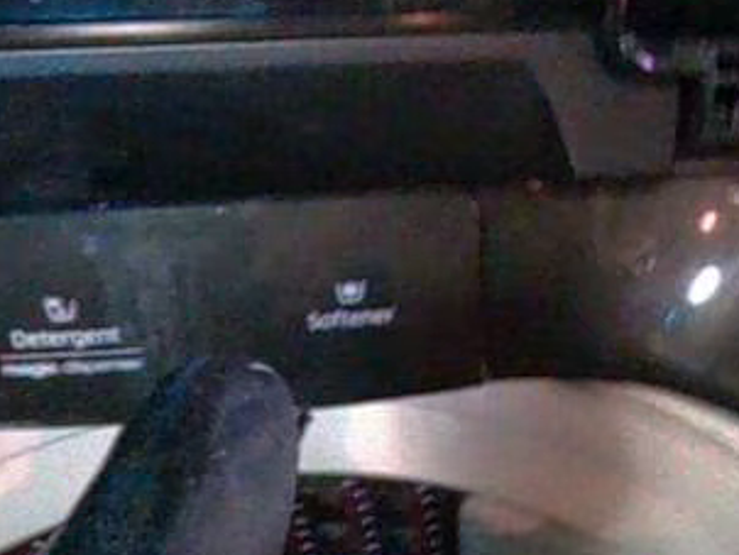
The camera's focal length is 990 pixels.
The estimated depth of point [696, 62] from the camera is 31.4 cm.
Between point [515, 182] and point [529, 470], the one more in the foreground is point [515, 182].
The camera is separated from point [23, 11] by 30.1 cm.
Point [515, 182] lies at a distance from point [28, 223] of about 16.0 cm.
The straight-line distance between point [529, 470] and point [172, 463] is 34.9 cm.
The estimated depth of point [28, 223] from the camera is 33.2 cm.
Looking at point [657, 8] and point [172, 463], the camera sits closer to point [172, 463].
